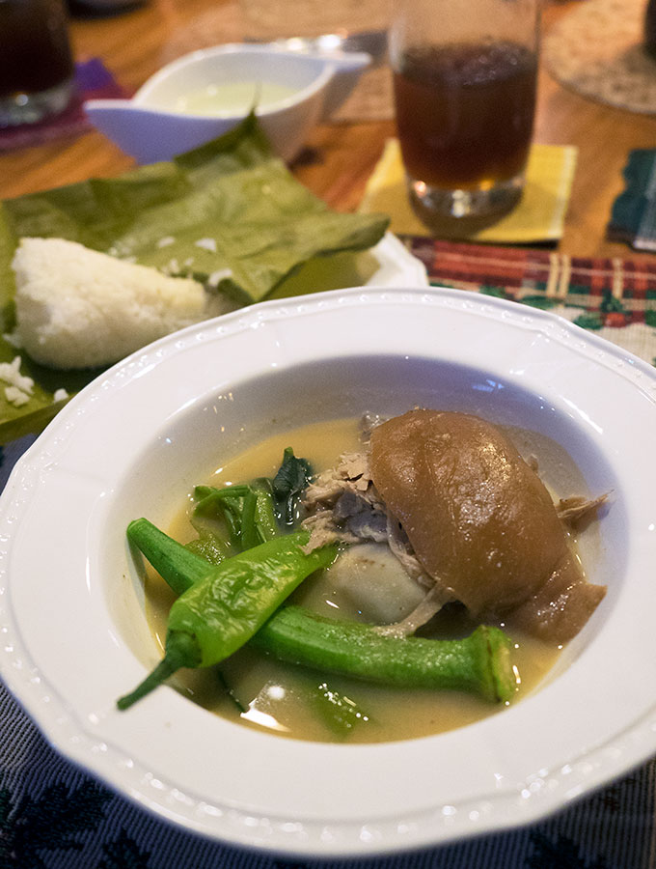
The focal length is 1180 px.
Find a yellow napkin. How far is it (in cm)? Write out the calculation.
Location: (510, 226)
Opposite edges: (364, 197), (568, 197)
Span in the image = 568 − 364 = 204 px
True span ≈ 10.8 cm
Distance from the camera = focal length × true span / span in the image = 1180 × 10.8 / 204 = 62.5 cm
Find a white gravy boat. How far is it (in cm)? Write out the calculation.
Location: (229, 70)
Opposite edges: (94, 126), (369, 62)
Span in the image = √((369 − 94)² + (126 − 62)²) = 282 px
True span ≈ 15.8 cm
Distance from the camera = focal length × true span / span in the image = 1180 × 15.8 / 282 = 66.1 cm
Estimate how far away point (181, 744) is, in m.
0.335
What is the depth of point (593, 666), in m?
0.345
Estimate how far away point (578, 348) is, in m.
0.430
